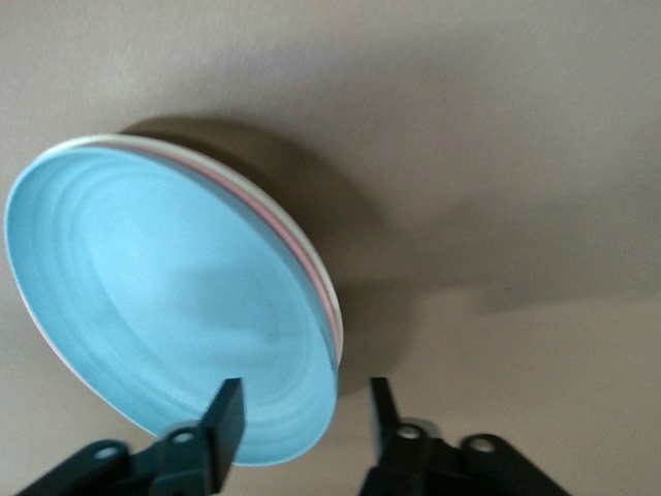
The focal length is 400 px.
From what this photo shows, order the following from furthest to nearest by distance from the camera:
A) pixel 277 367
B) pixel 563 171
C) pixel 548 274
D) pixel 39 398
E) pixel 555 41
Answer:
1. pixel 39 398
2. pixel 277 367
3. pixel 548 274
4. pixel 563 171
5. pixel 555 41

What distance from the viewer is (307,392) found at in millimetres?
211

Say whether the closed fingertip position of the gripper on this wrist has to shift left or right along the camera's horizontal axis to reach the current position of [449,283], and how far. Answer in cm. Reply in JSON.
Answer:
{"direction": "right", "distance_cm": 6.9}

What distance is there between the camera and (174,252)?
20.2cm

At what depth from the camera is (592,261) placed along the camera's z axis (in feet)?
0.573

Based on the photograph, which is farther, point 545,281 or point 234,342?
point 234,342

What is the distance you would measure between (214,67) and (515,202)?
0.142 metres

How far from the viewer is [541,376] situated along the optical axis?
0.214m

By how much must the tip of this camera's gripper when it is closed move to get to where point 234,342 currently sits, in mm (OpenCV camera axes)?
(-45, -7, 61)

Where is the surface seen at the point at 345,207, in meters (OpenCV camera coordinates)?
(0.006, -0.020, 0.190)

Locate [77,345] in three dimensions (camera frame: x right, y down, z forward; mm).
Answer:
(-148, 56, 229)

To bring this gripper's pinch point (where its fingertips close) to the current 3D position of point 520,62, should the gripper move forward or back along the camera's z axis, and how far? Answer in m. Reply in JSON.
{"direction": "back", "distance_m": 0.020}

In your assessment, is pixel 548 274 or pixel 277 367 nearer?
pixel 548 274

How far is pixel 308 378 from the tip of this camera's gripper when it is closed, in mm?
45

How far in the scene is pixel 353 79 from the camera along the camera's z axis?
0.527 ft

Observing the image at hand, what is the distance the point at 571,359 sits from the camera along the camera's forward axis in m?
0.204

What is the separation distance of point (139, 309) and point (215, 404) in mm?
123

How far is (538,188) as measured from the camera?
0.539 feet

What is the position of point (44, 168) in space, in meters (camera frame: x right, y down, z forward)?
(-0.122, -0.034, 0.167)

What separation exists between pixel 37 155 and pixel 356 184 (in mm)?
180

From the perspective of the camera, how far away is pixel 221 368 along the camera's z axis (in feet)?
0.773

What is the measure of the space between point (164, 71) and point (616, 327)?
0.240 m

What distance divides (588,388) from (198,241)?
8.49 inches

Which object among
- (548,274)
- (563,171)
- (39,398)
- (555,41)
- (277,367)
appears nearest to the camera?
(555,41)

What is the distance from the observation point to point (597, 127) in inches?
5.82

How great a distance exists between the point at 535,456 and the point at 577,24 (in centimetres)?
23.8
